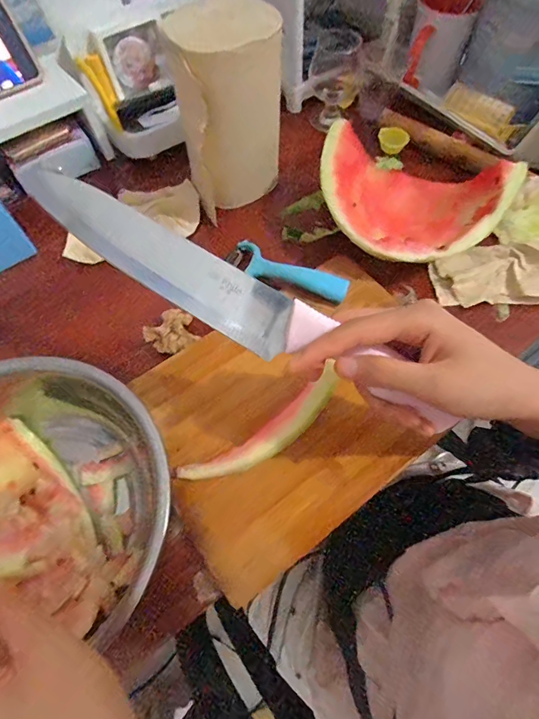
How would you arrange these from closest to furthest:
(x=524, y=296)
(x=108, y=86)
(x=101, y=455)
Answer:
(x=101, y=455)
(x=524, y=296)
(x=108, y=86)

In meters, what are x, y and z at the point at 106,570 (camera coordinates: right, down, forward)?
(-0.116, 0.150, 0.282)

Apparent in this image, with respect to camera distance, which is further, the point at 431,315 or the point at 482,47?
the point at 482,47

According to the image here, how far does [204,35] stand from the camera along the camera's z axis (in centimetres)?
34.8

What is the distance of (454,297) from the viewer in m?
0.417

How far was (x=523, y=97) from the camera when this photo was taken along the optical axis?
561mm

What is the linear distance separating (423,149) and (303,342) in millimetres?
417

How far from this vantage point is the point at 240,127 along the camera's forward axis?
0.410 metres

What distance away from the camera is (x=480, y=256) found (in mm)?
430

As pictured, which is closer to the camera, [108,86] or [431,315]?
[431,315]

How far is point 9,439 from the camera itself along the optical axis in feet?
1.092

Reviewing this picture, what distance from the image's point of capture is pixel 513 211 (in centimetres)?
45.2

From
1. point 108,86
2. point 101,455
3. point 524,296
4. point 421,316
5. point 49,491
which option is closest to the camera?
point 421,316

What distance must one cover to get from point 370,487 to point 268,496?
0.083 meters

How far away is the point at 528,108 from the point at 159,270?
639 mm

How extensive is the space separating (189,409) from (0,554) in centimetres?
17.2

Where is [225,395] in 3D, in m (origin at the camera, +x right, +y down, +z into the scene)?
(-0.039, 0.032, 0.352)

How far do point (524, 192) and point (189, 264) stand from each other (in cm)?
40.4

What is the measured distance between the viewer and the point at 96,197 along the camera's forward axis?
0.234 metres

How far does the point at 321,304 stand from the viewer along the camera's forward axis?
401 mm

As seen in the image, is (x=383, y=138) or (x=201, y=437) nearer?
(x=201, y=437)

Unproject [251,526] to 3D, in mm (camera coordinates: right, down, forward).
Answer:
(-14, 134, 319)

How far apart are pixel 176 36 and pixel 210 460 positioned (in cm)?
36.5
